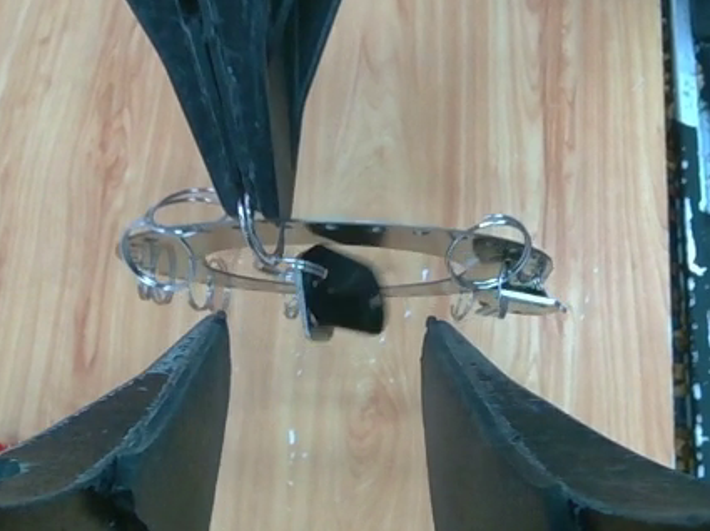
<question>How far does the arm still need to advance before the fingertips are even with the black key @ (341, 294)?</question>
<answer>About 27 mm</answer>
